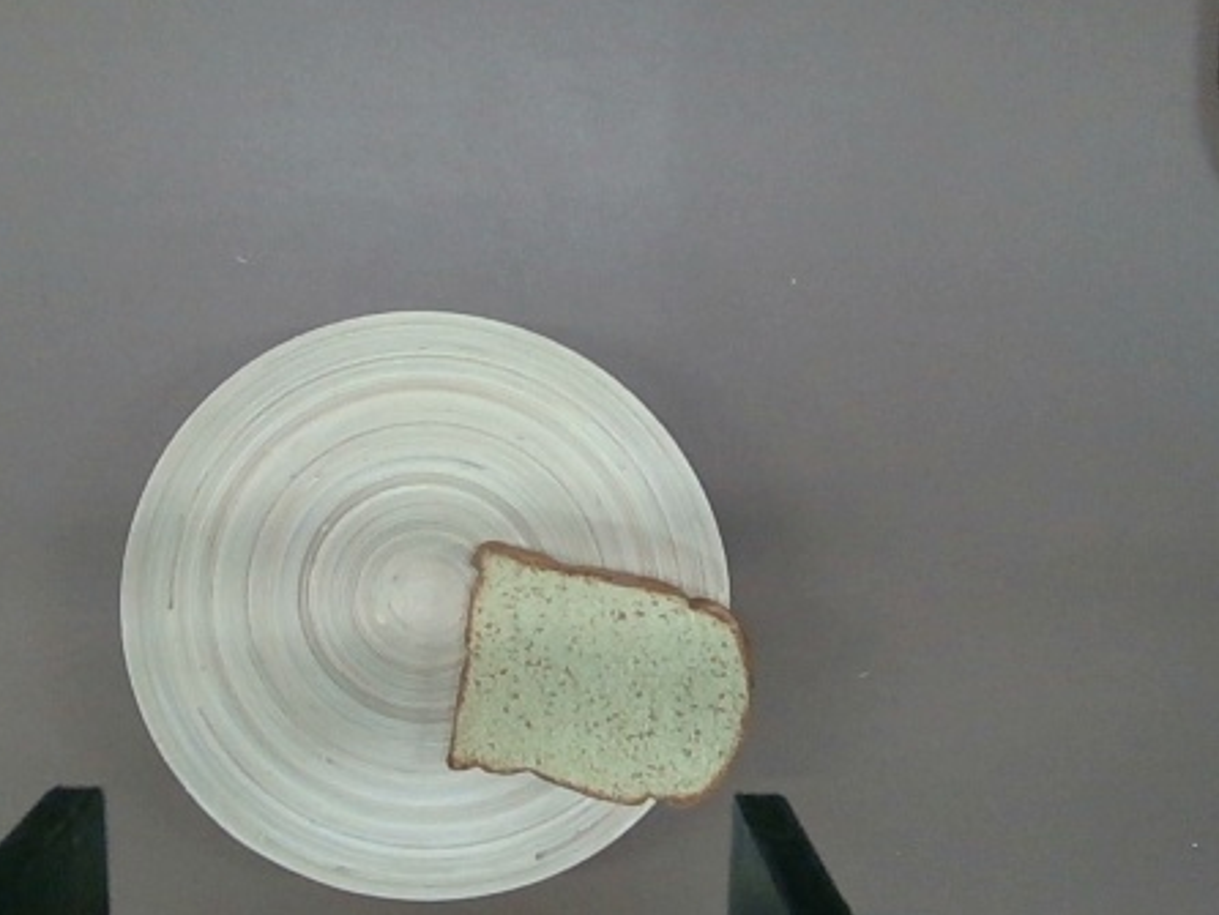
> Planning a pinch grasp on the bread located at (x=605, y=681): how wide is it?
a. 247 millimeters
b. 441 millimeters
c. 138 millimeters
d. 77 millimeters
c
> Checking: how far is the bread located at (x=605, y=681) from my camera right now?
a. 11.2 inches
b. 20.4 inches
b
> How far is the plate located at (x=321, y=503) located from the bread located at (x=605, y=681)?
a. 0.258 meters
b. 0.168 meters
b
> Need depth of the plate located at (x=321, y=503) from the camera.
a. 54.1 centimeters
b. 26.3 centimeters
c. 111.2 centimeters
a
